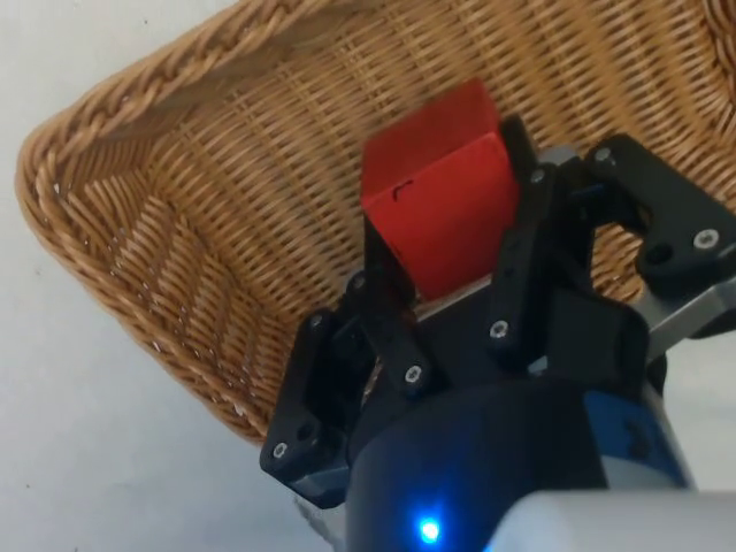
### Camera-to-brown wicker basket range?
31.5 cm

